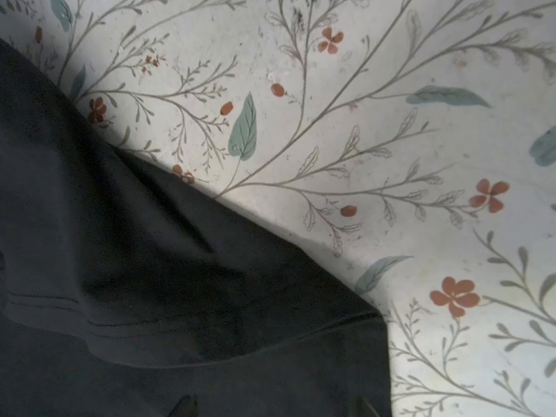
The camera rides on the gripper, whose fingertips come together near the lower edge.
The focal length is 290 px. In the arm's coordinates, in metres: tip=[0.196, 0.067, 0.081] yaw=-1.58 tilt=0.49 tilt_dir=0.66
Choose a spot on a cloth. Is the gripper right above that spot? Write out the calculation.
Cloth: pixel (45, 203)
Spot straight below the gripper: (306, 338)
Error right in the image ~ -0.148 m
Error up in the image ~ 0.068 m
Image right, in the arm's axes = (cos(yaw), sin(yaw)) = (cos(-1.58), sin(-1.58)) = (-0.009, -1.000)
Image up, in the arm's axes = (-sin(yaw), cos(yaw)) = (1.000, -0.009)
Move = error right * image right + error up * image up = -0.148 * (-0.009, -1.000) + 0.068 * (1.000, -0.009) = (0.069, 0.147) m
Target = tip + move = (0.196, 0.067) + (0.069, 0.147) = (0.265, 0.214) m
Distance to move = sqrt(0.069**2 + 0.147**2) = 0.162 m
Lined up (within 0.02 m)? 0.162 >= 0.02, so no
